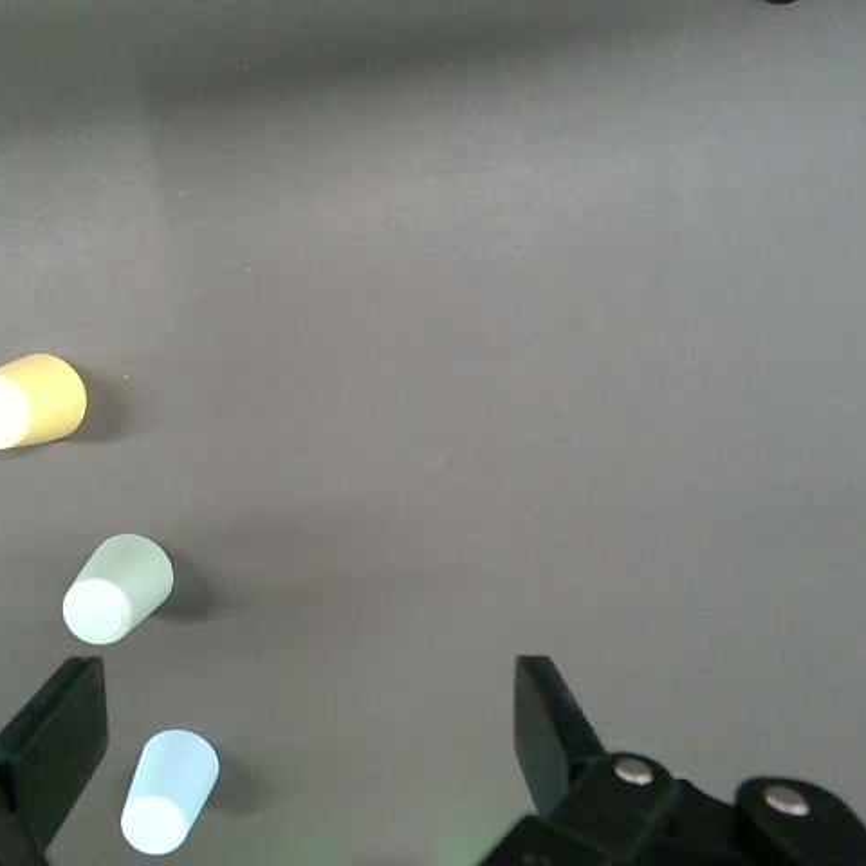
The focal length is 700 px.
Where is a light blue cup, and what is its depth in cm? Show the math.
Pixel: (170, 791)
Endpoints: (132, 778), (203, 807)
Span in pixels = √((203 - 132)² + (807 - 778)²) = 77 px
Physical span ≈ 6.7 cm
Distance = focal length × physical span / span in pixels = 700 × 6.7 / 77 = 60.9 cm
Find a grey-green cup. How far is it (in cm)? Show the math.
Pixel: (118, 590)
Endpoints: (79, 639), (156, 543)
Span in pixels = √((156 - 79)² + (639 - 543)²) = 123 px
Physical span ≈ 10.4 cm
Distance = focal length × physical span / span in pixels = 700 × 10.4 / 123 = 59.2 cm
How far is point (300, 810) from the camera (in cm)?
67.8
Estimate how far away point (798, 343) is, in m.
0.57
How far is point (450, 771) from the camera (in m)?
0.66
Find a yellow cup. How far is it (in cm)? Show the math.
Pixel: (22, 401)
Endpoints: (9, 363), (35, 444)
Span in pixels = √((35 - 9)² + (444 - 363)²) = 85 px
Physical span ≈ 6.6 cm
Distance = focal length × physical span / span in pixels = 700 × 6.6 / 85 = 54.4 cm
